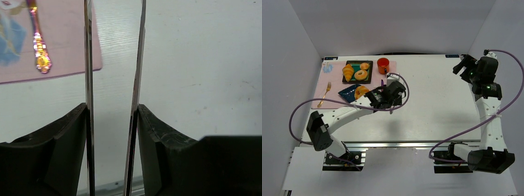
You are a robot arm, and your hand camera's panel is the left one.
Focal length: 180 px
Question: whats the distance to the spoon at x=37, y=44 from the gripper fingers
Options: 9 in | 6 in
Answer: 9 in

